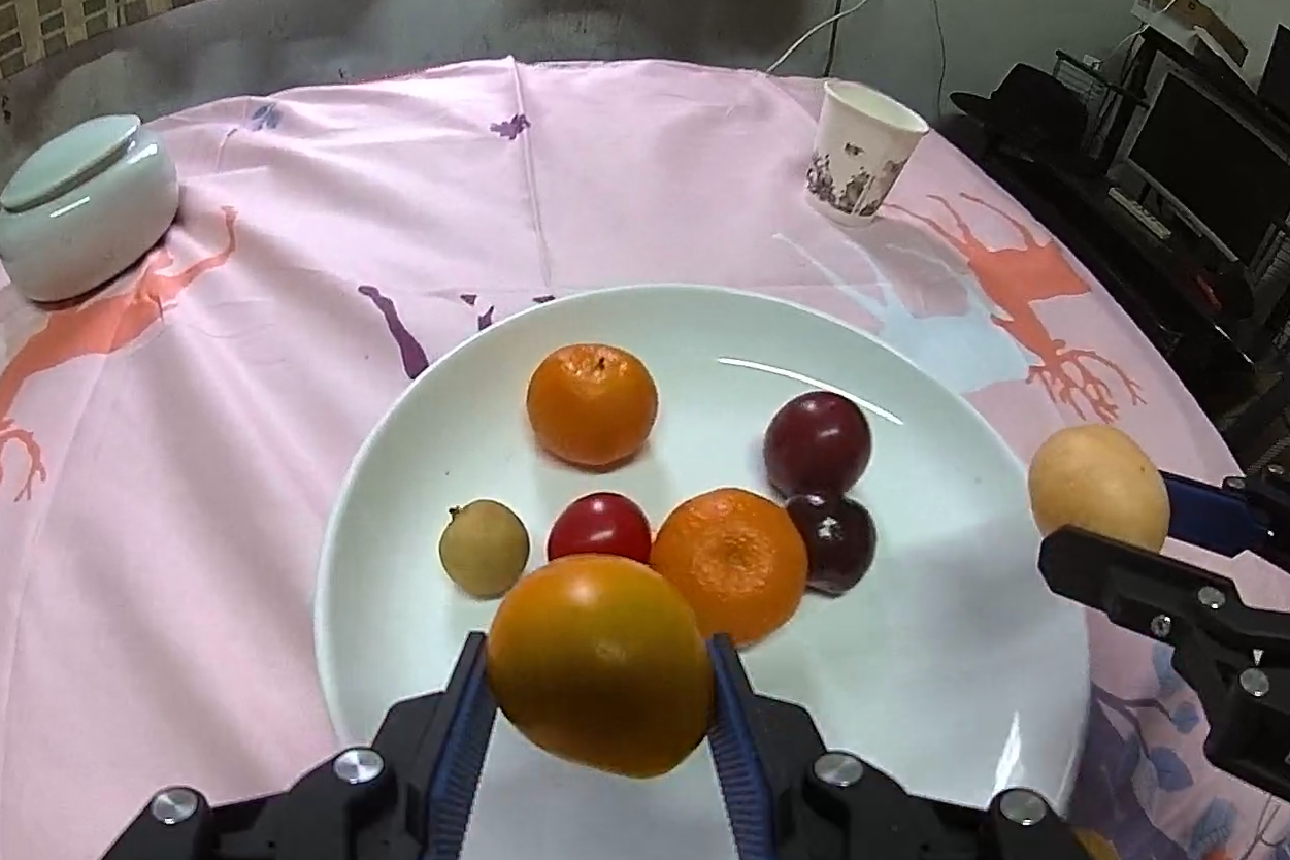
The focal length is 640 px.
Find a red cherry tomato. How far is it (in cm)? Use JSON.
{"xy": [598, 528], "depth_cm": 18.3}
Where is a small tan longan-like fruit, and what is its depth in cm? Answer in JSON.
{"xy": [483, 549], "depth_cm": 18.2}
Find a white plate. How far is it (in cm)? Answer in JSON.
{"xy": [958, 656], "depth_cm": 19.3}
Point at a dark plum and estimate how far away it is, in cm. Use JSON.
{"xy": [833, 542], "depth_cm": 19.1}
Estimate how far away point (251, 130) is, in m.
0.401
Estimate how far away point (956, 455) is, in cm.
22.8
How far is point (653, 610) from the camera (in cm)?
10.3
